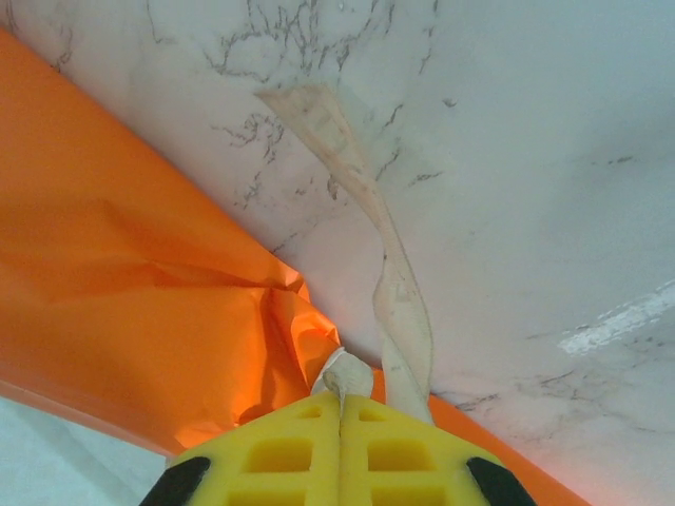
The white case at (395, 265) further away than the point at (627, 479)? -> White case not visible.
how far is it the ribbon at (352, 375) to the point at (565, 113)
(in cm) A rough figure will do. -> Roughly 9 cm.
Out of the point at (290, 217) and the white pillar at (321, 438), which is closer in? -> Not in this picture.
